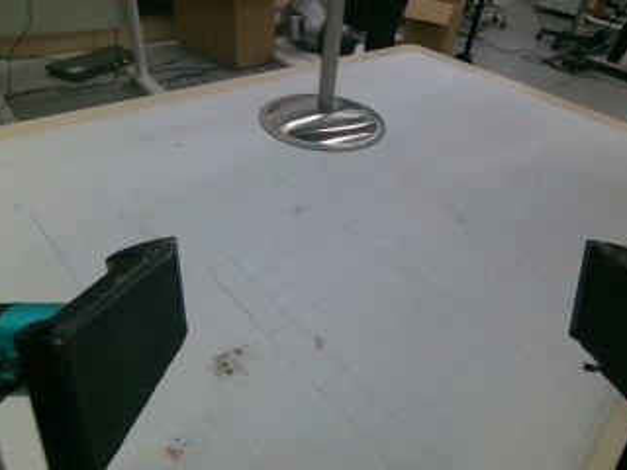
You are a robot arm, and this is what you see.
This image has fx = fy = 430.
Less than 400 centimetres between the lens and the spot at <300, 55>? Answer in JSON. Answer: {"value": true}
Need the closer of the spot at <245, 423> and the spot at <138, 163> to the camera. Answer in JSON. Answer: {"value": "spot at <245, 423>"}
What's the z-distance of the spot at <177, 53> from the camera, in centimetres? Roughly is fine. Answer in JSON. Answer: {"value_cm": 237}
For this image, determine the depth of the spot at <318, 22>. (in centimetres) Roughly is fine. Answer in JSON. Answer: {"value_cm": 241}
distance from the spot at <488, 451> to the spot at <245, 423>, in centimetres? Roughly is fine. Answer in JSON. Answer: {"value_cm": 13}
